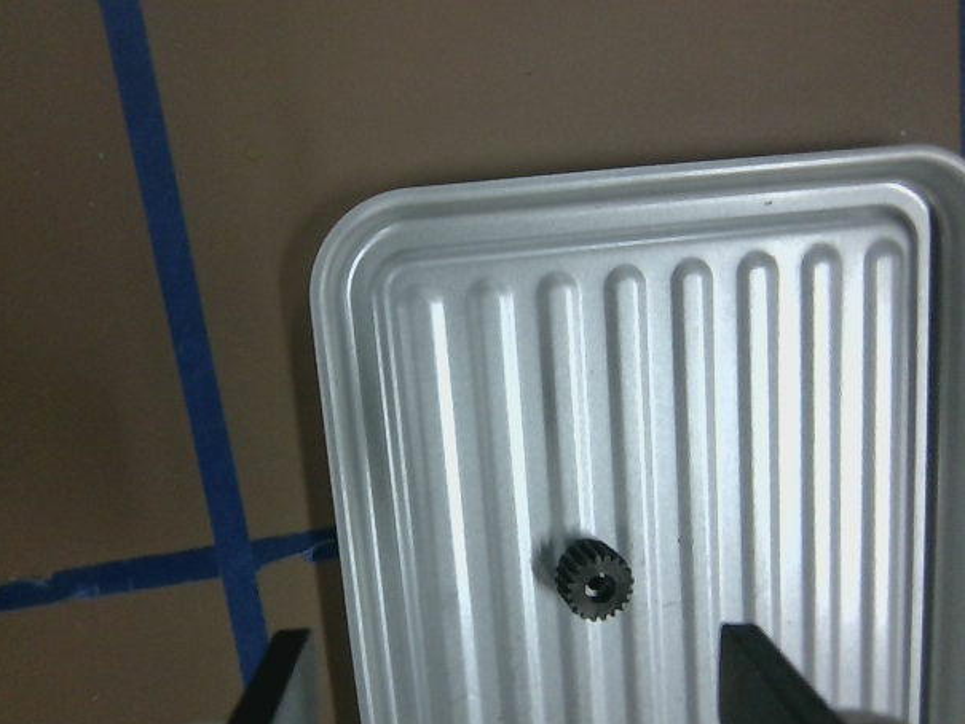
Prompt: Tell me the sideways distance I'd have to cover to line up with the small dark toothed bearing gear near x=594, y=581. Report lengths in inches. Digits only. Use signs: + is right.
Response: 1.2

Prompt: is it lined up with the ribbed metal tray near x=675, y=365 within 1.4 in or not
Response: No

Prompt: How far to go forward till I'm level with the small dark toothed bearing gear near x=594, y=581? Report lengths in inches. Digits only.
Response: 2.5

